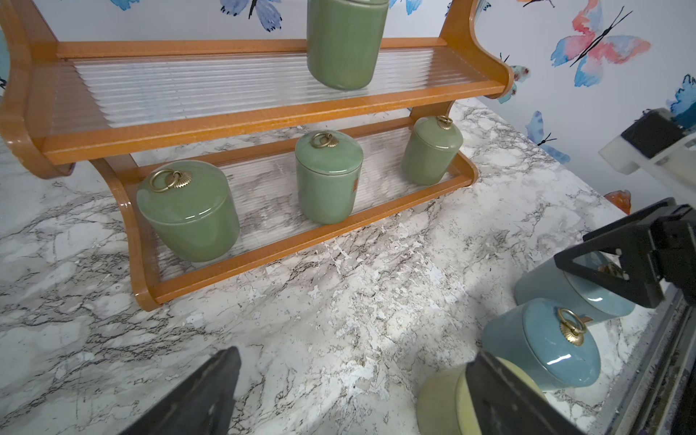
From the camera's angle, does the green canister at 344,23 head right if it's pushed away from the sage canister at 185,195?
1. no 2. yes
2
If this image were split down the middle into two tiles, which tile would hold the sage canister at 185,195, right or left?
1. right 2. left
2
